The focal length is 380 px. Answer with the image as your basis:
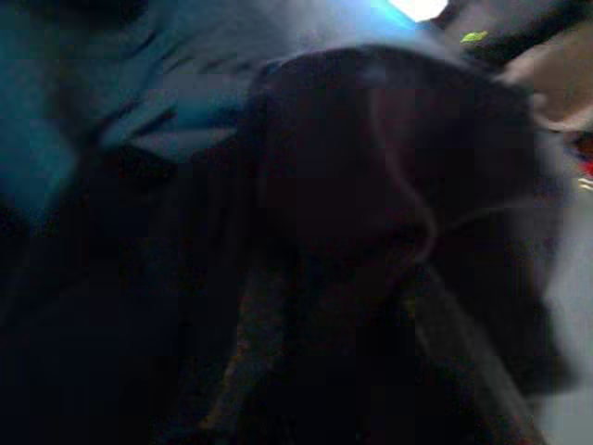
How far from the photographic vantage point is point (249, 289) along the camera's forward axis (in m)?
0.062

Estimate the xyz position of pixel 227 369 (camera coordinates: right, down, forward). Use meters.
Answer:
(-0.010, 0.022, 0.055)

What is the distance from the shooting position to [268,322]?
0.059 metres

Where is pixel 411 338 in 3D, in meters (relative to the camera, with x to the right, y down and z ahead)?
(0.018, 0.019, 0.059)

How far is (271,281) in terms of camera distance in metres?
0.063

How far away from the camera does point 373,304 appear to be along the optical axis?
0.062 m

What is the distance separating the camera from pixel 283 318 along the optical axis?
0.059 meters

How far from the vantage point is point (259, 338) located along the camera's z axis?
57 mm

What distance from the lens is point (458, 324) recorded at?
0.060 meters

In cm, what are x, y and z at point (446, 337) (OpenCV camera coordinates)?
(2.3, 1.8, 5.8)

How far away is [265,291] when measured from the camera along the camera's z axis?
0.062 m

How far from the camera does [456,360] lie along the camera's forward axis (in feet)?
0.187
